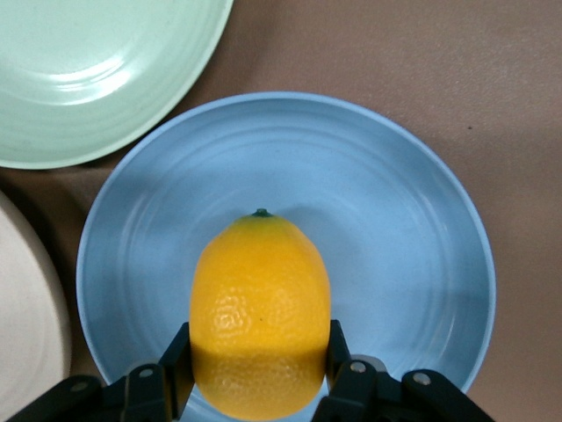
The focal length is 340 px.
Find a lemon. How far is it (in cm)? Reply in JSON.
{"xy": [260, 305], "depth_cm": 12.0}
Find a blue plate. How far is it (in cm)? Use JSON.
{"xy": [392, 223], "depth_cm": 15.9}
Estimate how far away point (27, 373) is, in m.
0.20
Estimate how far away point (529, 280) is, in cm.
17.4
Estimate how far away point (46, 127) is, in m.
0.16
